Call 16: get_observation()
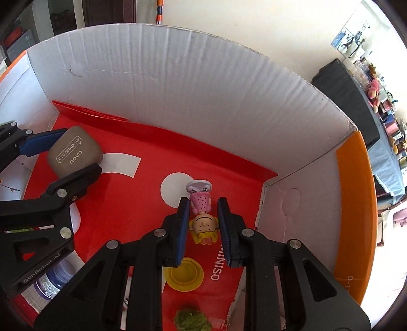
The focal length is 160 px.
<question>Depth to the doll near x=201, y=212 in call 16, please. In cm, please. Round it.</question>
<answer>The doll near x=201, y=212 in call 16 sits about 12 centimetres away.</answer>
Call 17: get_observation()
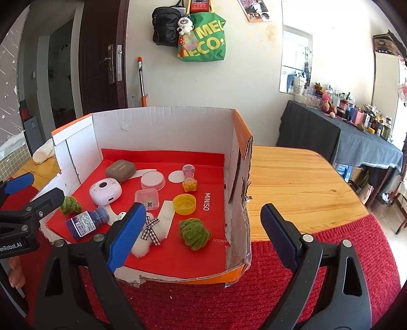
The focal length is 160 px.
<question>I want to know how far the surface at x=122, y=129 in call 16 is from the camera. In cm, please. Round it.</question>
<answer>13 centimetres, roughly.</answer>
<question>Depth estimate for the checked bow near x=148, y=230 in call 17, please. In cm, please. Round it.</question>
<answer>Somewhere near 17 centimetres.</answer>
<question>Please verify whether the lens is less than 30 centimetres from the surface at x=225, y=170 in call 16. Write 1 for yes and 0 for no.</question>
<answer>1</answer>
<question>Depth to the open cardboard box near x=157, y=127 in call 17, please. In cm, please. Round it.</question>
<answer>28 centimetres.</answer>
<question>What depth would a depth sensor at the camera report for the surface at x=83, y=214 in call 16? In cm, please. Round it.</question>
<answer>I'd estimate 11 centimetres.</answer>
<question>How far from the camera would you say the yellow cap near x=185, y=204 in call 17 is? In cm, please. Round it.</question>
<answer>Approximately 21 centimetres.</answer>
